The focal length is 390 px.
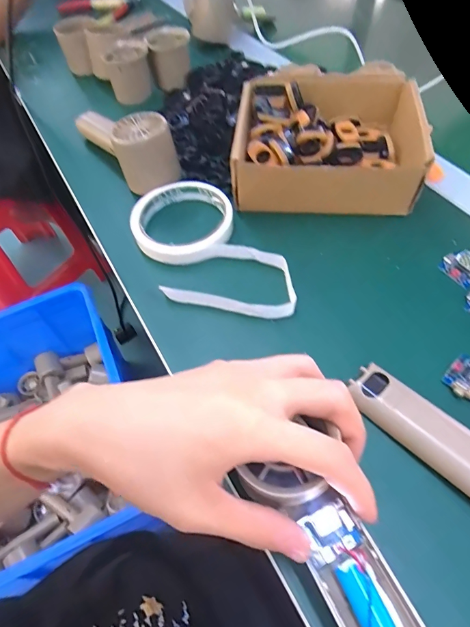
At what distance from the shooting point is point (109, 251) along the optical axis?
731 mm

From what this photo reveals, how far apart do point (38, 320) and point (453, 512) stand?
31.46 inches

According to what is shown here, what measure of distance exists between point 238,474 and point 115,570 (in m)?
0.215

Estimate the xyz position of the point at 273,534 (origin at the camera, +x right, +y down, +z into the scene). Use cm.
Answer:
(1.9, 10.6, 18.9)

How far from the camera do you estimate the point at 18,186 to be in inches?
31.14

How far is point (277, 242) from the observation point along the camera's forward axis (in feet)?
1.251

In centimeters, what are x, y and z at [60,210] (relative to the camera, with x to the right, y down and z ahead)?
(-41.7, -24.7, 93.8)

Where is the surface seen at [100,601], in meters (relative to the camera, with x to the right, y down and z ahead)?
(-0.105, 0.225, 0.306)

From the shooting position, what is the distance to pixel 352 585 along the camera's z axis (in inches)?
7.23

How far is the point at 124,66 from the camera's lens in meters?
0.479

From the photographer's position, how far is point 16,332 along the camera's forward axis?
81.7cm

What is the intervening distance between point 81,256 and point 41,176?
0.347m

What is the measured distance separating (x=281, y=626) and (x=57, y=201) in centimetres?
88.6

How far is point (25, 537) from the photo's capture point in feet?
2.348

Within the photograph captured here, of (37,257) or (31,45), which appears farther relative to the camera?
(37,257)

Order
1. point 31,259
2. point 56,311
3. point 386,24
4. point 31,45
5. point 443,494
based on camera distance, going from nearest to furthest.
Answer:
point 443,494
point 31,45
point 56,311
point 386,24
point 31,259

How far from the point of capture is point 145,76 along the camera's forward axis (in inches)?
20.49

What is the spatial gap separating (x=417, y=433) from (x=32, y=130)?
26.32 inches

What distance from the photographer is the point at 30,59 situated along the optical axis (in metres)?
0.585

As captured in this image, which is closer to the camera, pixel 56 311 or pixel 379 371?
pixel 379 371

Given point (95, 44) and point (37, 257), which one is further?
point (37, 257)

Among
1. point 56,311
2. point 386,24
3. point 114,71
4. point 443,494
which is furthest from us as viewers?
point 386,24

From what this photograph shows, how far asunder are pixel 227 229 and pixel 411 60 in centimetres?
133.7
